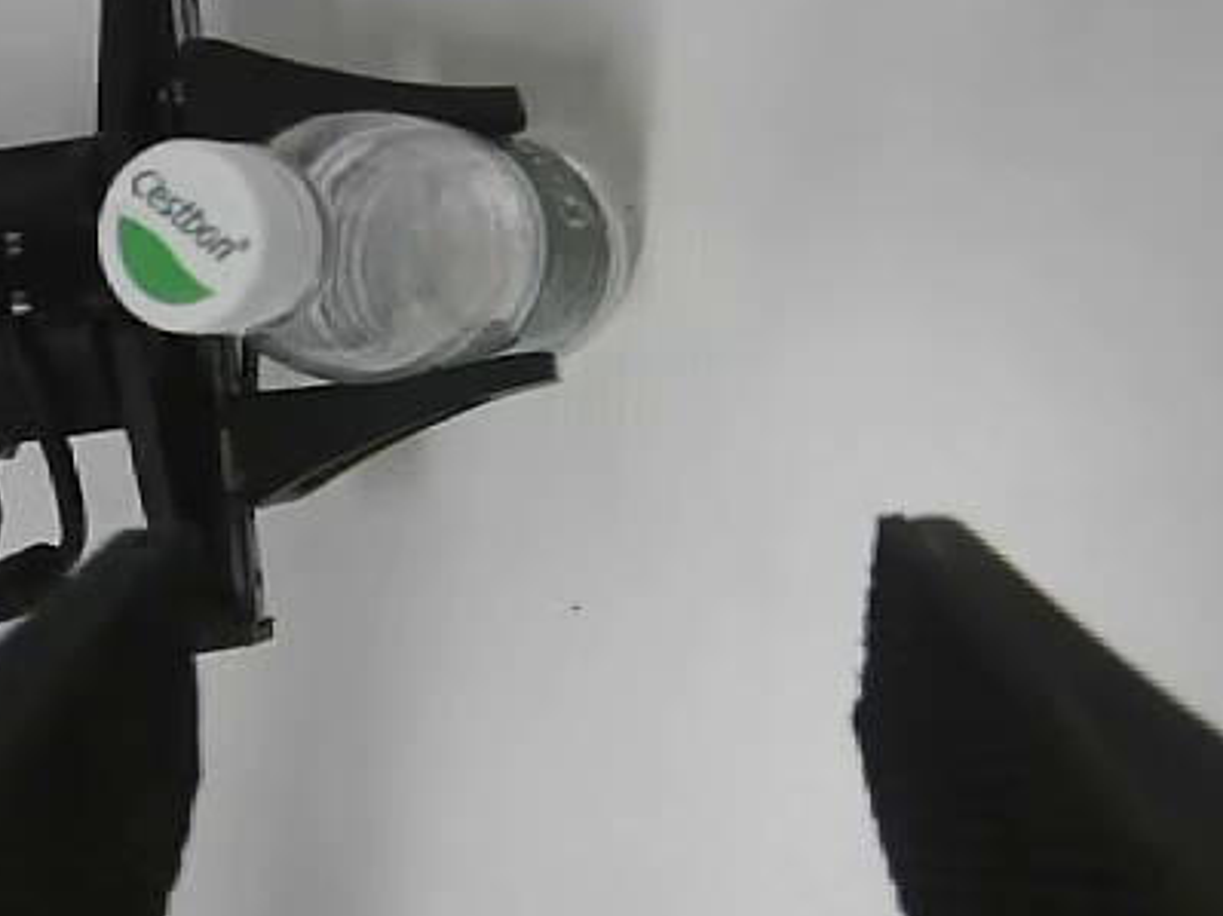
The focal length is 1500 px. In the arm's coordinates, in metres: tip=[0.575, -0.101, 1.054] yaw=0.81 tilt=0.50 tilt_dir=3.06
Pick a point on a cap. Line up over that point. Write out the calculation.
Cap: pixel (209, 225)
Spot straight below the gripper: (866, 373)
Error right in the image ≈ -0.088 m
Error up in the image ≈ 0.036 m
Image right, in the arm's axes = (cos(yaw), sin(yaw)) = (cos(0.81), sin(0.81)) = (0.689, 0.724)
Image up, in the arm's axes = (-sin(yaw), cos(yaw)) = (-0.724, 0.689)
Move = error right × image right + error up × image up = -0.088 × (0.689, 0.724) + 0.036 × (-0.724, 0.689) = (-0.087, -0.039) m
New position = tip + move = (0.575, -0.101) + (-0.087, -0.039) = (0.488, -0.140) m
Length of the move = √((-0.087)² + (-0.039)²) = 0.095 m
Already lined up (within 0.02 m)? 0.095 ≥ 0.02, so no
